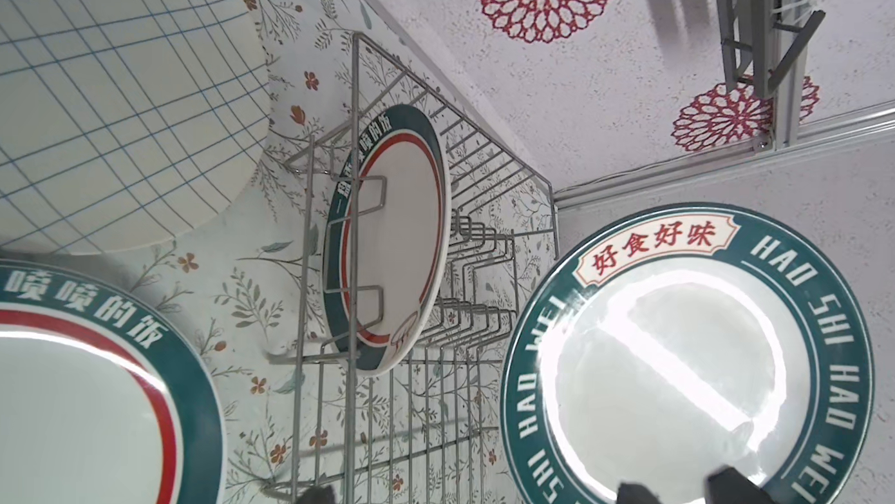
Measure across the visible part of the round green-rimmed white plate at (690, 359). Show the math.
True span ≈ 18.1 cm
Edges: (500, 422), (866, 332)
Span in the image = √((866 - 500)² + (422 - 332)²) = 377 px
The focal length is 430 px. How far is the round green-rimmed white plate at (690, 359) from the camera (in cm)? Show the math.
Distance = focal length · true span / span in the image = 430 · 18.1 / 377 = 20.6 cm
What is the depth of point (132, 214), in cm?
25.7
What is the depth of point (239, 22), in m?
0.334
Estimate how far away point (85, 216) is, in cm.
23.7
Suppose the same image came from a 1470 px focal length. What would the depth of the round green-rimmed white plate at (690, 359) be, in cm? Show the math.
Distance = focal length · true span / span in the image = 1470 · 18.1 / 377 = 70.6 cm
